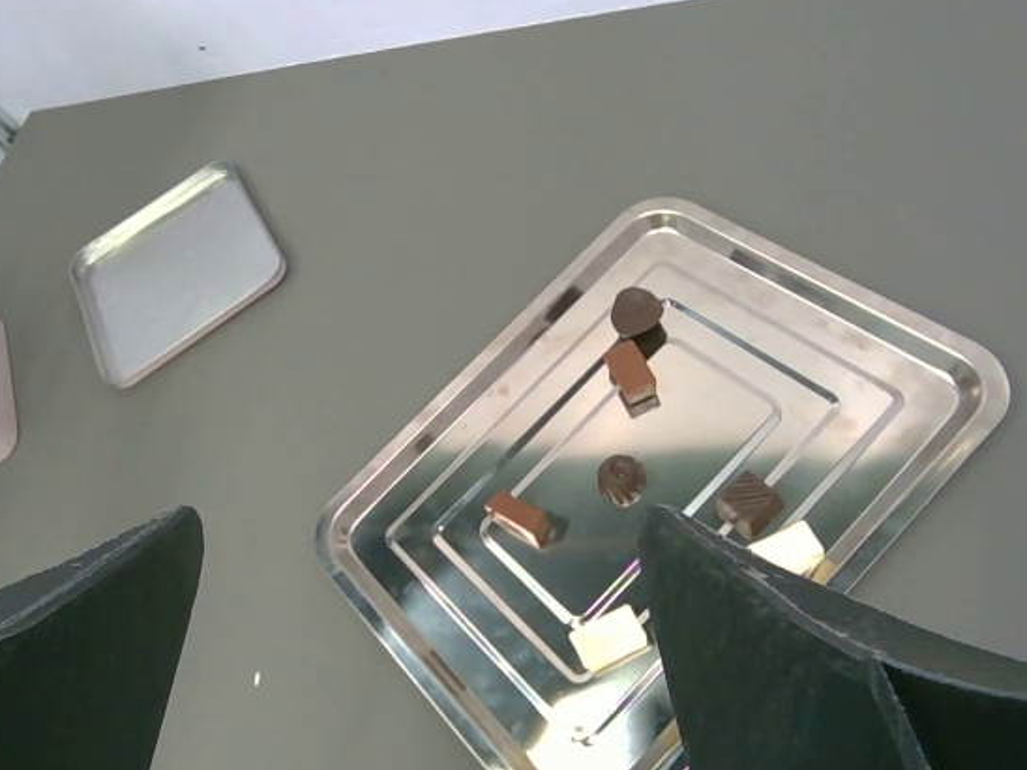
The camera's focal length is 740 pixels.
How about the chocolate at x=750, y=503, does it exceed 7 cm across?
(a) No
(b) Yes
a
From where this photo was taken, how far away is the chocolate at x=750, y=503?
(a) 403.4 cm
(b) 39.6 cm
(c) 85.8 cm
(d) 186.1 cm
b
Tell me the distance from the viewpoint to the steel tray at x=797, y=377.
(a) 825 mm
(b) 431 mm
b
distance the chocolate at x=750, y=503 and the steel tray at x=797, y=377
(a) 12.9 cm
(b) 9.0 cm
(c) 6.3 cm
b
